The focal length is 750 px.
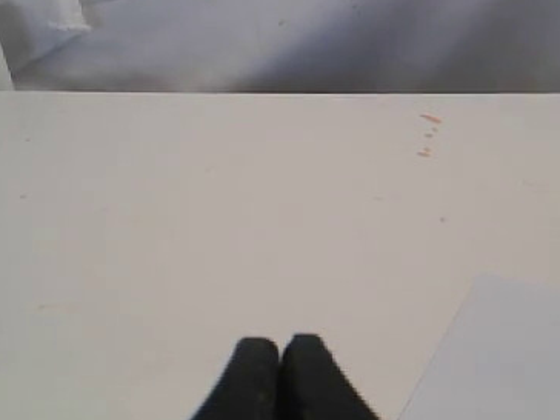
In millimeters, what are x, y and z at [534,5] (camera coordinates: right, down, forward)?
(261, -209, 785)

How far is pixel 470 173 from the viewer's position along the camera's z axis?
55.8cm

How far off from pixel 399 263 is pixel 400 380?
0.327 ft

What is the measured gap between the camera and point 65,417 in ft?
1.178

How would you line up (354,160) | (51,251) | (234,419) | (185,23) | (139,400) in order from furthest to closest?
(185,23)
(354,160)
(51,251)
(139,400)
(234,419)

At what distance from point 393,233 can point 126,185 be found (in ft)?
0.643

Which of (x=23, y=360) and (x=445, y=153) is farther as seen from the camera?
(x=445, y=153)

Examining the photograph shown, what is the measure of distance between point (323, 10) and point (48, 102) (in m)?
0.293

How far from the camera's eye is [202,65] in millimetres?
823

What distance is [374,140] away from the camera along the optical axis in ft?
1.991

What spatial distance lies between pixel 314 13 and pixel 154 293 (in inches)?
17.35

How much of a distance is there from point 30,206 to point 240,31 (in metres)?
0.358

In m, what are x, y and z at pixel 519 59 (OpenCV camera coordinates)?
(0.255, -0.161, 0.814)

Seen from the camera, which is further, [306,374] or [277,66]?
[277,66]

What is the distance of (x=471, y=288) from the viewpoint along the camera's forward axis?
44.0 centimetres

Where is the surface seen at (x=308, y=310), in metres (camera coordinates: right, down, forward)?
(0.016, 0.056, 0.425)

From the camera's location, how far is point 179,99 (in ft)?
2.247

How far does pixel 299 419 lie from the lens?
3.60 inches

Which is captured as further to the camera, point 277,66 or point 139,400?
point 277,66

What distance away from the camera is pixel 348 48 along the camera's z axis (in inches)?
31.59

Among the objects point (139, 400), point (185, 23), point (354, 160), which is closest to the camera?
point (139, 400)

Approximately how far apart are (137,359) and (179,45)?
1.630 ft

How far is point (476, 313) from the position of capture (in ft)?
1.380
